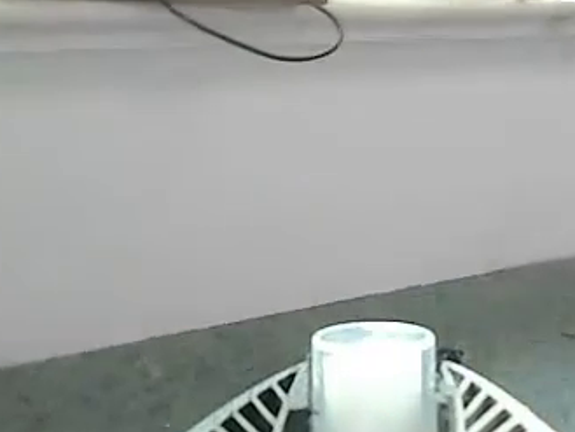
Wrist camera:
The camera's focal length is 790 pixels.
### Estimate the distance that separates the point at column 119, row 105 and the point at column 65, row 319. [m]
0.17 m.

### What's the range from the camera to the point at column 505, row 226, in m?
0.68 m.

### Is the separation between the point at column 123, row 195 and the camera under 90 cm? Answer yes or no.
Yes.

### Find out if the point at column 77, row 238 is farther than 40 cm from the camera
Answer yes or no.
Yes.

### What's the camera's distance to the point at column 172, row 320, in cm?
60 cm.

